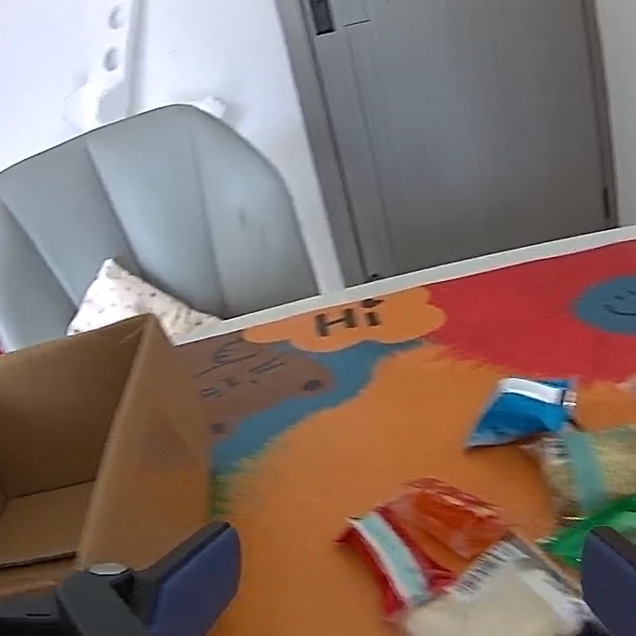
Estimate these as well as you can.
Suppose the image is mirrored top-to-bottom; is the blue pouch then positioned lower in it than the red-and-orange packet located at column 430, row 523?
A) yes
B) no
A
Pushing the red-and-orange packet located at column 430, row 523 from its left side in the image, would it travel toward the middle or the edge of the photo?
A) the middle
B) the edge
B
